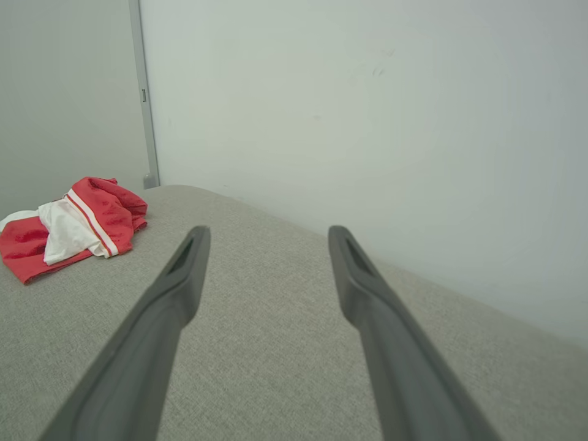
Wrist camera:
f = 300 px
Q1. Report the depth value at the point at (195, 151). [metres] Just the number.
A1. 0.860

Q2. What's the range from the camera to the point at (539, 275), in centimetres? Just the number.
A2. 48.3

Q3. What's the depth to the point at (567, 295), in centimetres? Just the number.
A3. 47.1

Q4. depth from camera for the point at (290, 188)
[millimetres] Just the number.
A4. 702

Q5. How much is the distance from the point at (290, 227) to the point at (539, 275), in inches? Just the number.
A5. 15.5

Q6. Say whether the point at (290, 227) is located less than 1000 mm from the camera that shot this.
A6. Yes

